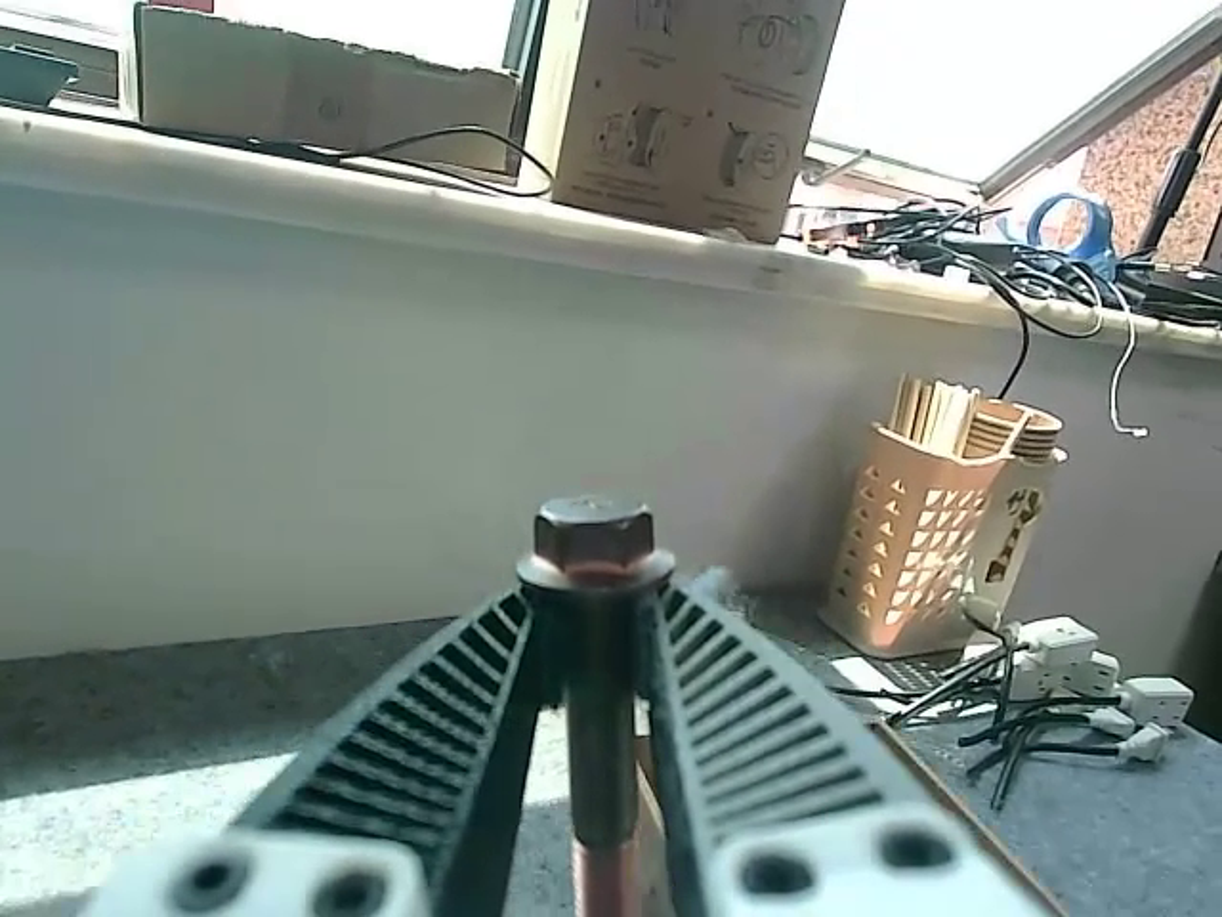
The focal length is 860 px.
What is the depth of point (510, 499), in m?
0.56
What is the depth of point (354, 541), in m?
0.52
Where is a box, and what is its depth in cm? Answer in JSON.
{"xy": [673, 106], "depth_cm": 56.1}
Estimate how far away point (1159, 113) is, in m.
1.40
